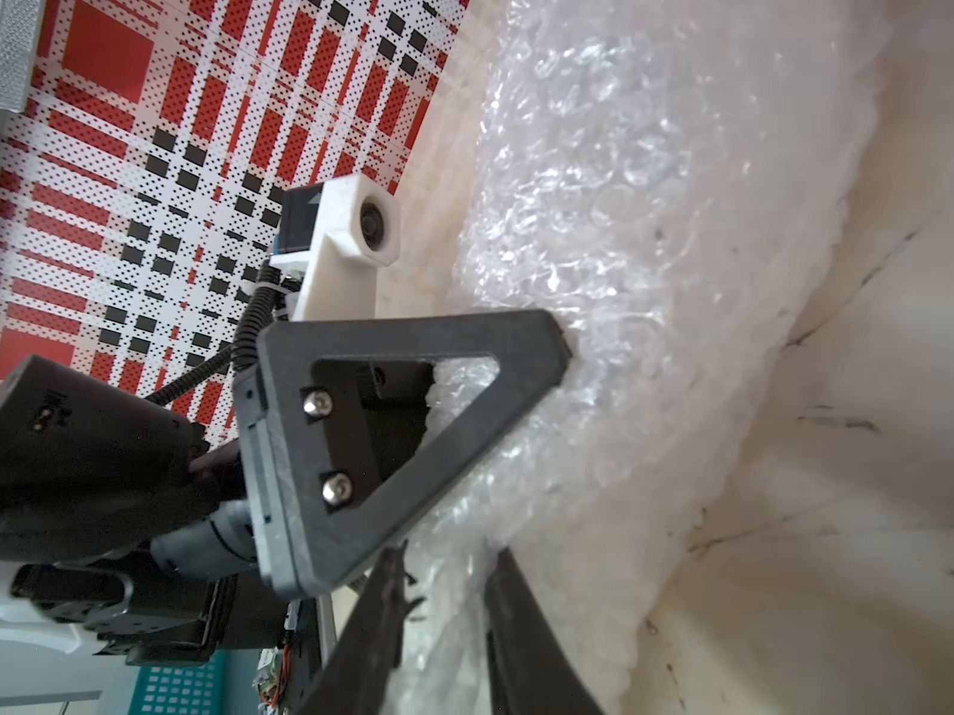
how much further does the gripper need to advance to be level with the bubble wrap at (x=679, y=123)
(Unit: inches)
Around 1.3 inches.
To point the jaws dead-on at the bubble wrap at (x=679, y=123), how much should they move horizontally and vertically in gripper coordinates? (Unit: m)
Right: 0.050 meters, up: 0.090 meters.
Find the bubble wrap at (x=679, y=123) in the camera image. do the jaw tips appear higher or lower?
Lower.
